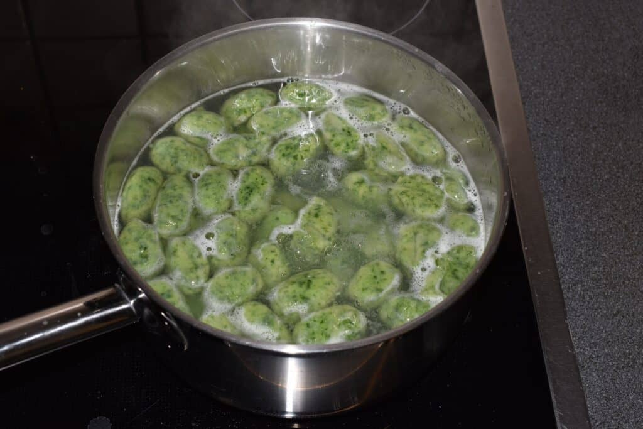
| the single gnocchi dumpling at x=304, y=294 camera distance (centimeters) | 55 |
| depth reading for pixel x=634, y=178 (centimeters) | 73 |
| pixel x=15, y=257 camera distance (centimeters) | 57 |
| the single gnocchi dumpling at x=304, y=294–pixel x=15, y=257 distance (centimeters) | 17 |
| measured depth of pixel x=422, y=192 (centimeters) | 60 |
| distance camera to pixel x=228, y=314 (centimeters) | 55 |
